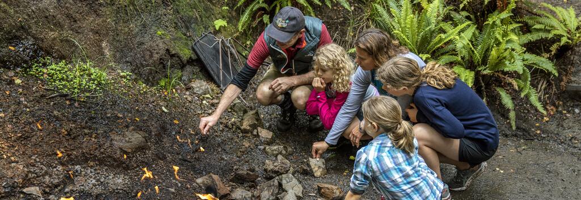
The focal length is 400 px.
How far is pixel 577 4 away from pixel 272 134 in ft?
20.0

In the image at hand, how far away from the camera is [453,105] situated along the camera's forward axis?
3.78 metres

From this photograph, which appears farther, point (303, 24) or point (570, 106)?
point (570, 106)

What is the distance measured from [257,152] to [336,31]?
3190mm

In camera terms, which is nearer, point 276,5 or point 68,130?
point 68,130

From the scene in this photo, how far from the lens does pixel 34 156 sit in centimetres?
374

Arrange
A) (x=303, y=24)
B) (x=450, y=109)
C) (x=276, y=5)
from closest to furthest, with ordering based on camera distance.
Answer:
(x=450, y=109) < (x=303, y=24) < (x=276, y=5)

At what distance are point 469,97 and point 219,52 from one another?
3850 mm

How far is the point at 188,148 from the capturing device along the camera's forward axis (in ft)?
15.3

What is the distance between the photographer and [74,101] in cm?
450

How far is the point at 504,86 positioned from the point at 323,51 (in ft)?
12.6

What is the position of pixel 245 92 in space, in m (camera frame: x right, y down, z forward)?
(-0.70, -0.12, 6.27)

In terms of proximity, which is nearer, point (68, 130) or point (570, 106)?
point (68, 130)

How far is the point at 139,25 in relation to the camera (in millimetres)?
5762

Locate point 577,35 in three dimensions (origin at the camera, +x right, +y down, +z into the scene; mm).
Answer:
(4504, -1011, 6309)

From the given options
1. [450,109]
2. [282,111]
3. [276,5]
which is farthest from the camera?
[276,5]

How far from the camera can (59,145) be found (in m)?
3.93

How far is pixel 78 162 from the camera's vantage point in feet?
12.7

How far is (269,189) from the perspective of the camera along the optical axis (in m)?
4.21

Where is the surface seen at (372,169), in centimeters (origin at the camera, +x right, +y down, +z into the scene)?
(67, 57, 329)

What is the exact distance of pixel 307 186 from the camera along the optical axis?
4.60m

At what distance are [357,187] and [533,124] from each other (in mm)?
4436

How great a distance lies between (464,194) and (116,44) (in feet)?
15.9
